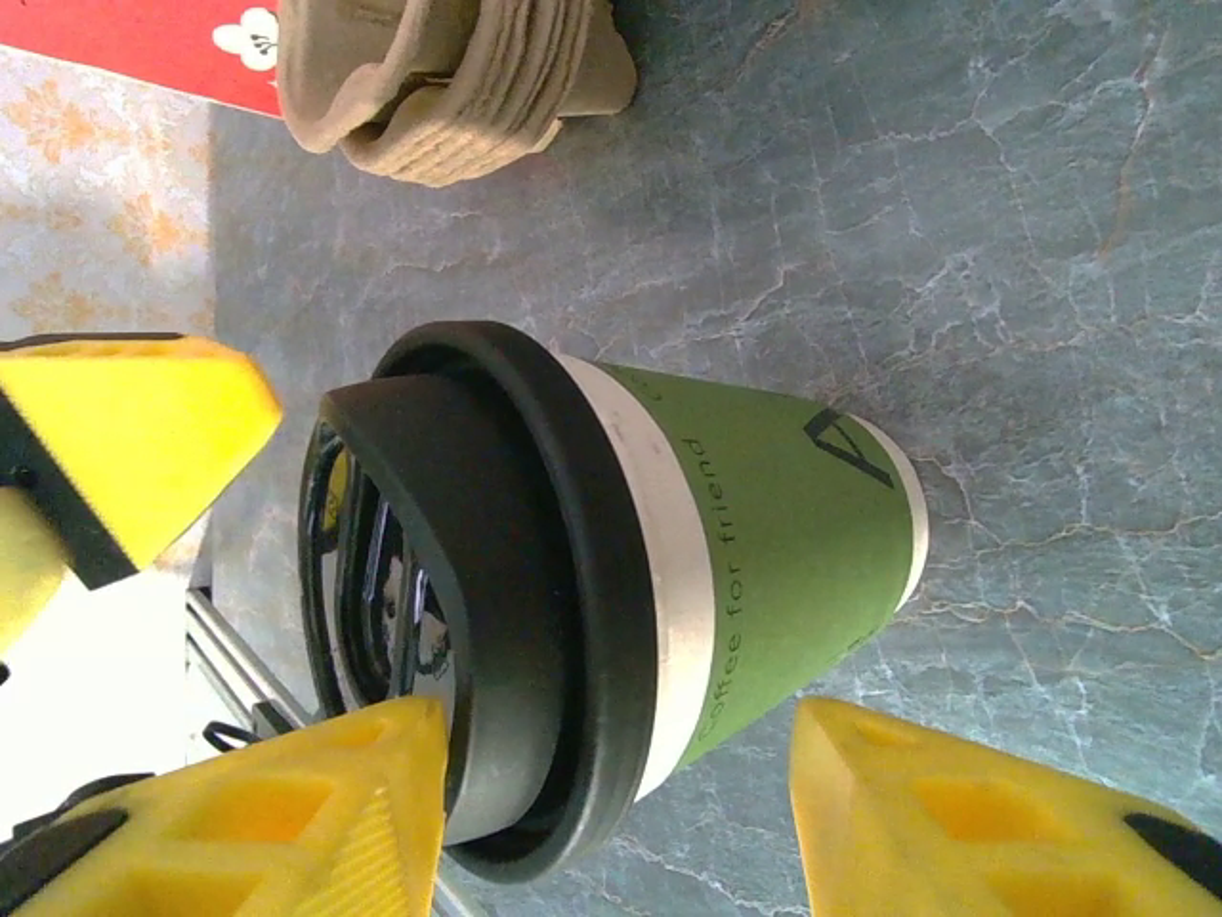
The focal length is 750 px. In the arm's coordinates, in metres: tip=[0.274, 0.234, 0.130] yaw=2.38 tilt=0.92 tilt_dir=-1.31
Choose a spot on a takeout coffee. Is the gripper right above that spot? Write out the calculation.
Takeout coffee: at (766, 535)
Spot straight below the gripper: (625, 731)
Error right in the picture: about -0.004 m
Error up in the picture: about 0.021 m
Picture right, in the arm's axes = (cos(yaw), sin(yaw)) = (cos(2.38), sin(2.38)) = (-0.724, 0.690)
Picture up, in the arm's axes = (-sin(yaw), cos(yaw)) = (-0.690, -0.724)
Move = error right * picture right + error up * picture up = -0.004 * (-0.724, 0.690) + 0.021 * (-0.690, -0.724) = (-0.012, -0.018) m
Target = tip + move = (0.274, 0.234) + (-0.012, -0.018) = (0.262, 0.216) m
Distance to move = sqrt((-0.012)^2 + (-0.018)^2) = 0.022 m
Lined up (within 0.02 m)? 0.022 >= 0.02, so no
